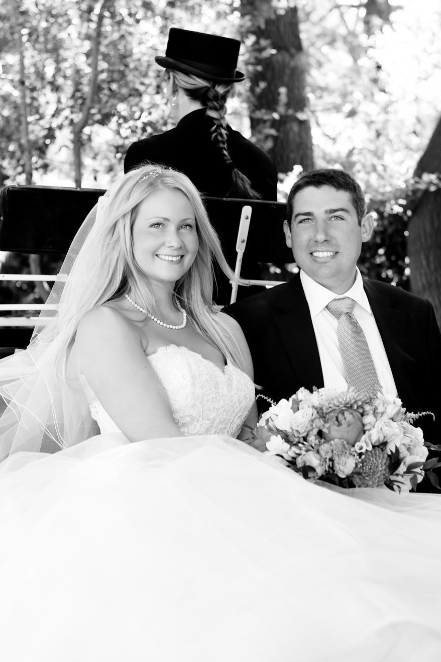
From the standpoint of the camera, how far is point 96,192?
154 inches

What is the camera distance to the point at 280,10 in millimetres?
8055

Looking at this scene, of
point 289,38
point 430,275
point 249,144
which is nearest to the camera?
point 249,144

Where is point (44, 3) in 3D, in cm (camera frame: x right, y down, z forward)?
(-162, -301, 805)

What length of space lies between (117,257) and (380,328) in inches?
45.5

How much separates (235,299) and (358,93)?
6.00m

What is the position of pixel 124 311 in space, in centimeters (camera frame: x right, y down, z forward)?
(-34, -7, 316)

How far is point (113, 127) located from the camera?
8372 millimetres

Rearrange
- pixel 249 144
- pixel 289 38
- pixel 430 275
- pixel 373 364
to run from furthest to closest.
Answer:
pixel 289 38, pixel 430 275, pixel 249 144, pixel 373 364

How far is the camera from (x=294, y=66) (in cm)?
840

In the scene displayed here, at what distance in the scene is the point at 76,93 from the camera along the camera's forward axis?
835 cm

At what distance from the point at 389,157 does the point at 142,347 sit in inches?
291

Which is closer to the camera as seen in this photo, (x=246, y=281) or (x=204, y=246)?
(x=204, y=246)

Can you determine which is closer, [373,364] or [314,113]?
[373,364]

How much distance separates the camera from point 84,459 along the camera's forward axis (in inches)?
107

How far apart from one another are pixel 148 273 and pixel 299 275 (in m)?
0.84

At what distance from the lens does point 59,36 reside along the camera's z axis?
8.20 metres

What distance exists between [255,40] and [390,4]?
849cm

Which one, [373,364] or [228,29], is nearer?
[373,364]

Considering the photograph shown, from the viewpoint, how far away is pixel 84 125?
323 inches

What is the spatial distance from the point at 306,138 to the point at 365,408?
242 inches

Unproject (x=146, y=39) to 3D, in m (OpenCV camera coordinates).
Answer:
(-0.69, -2.72, 8.21)

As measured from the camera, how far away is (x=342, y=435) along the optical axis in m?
2.51
